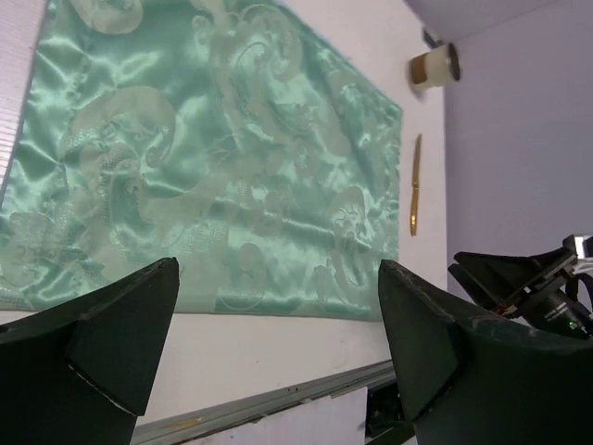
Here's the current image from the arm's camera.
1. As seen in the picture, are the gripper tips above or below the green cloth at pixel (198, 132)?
below
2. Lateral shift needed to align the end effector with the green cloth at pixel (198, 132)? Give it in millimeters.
left: 86
